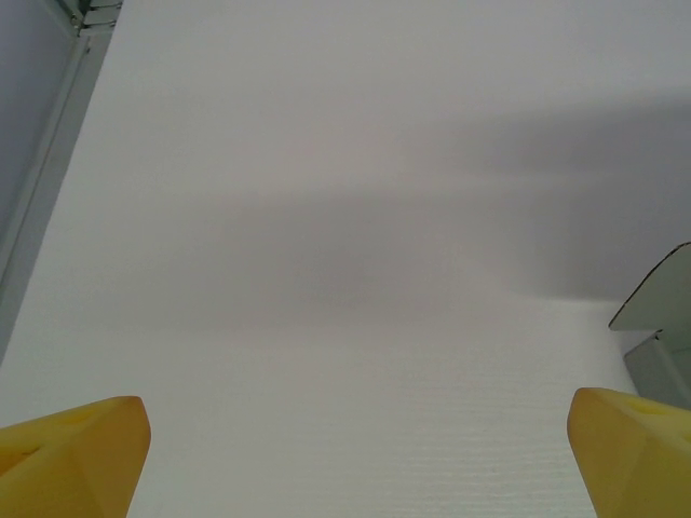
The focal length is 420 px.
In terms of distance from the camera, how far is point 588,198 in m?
0.324

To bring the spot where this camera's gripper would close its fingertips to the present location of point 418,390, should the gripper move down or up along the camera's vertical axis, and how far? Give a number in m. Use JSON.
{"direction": "down", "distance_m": 0.052}

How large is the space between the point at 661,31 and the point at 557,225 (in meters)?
0.231

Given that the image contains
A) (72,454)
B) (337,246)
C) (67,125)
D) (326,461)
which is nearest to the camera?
(72,454)

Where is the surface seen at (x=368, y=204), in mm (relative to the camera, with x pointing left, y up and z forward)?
(-21, 43, 335)

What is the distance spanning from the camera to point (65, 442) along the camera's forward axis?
7.1cm

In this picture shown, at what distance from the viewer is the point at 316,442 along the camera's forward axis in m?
0.270

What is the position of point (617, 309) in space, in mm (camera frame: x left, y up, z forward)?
(-190, -35, 290)

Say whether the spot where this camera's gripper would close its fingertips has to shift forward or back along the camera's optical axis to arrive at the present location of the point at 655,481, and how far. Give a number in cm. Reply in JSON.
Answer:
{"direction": "back", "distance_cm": 2.6}

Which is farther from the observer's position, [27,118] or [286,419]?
[27,118]

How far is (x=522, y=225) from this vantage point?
319 mm

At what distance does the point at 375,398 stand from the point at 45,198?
32.1 cm

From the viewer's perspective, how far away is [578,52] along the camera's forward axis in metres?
0.380

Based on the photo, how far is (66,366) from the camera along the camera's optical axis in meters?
0.300

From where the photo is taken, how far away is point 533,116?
1.170 feet

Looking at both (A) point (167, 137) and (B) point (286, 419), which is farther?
(A) point (167, 137)

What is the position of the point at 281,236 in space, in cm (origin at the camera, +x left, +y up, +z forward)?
(4.7, 1.7, 32.9)

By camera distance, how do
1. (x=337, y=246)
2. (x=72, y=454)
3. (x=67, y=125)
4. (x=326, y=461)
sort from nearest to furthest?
1. (x=72, y=454)
2. (x=326, y=461)
3. (x=337, y=246)
4. (x=67, y=125)

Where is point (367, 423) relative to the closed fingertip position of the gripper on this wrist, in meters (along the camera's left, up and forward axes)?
(-0.015, -0.071, 0.179)

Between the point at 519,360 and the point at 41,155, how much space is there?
17.15 inches

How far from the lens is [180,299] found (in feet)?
1.031

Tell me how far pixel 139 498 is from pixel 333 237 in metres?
0.215

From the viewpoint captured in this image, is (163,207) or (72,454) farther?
(163,207)

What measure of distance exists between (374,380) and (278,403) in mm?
66

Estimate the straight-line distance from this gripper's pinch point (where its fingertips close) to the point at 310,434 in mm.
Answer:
197

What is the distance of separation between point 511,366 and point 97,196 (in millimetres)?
350

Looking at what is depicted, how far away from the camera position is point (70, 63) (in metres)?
0.421
